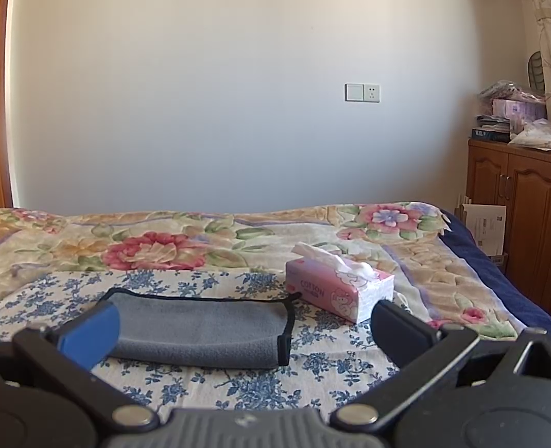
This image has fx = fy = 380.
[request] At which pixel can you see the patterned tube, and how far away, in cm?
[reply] The camera can't see the patterned tube from here.
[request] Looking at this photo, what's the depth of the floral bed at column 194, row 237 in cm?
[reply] About 100 centimeters.
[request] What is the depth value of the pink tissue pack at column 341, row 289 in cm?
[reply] About 54 centimeters.
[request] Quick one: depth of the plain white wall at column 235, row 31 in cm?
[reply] About 168 centimeters.
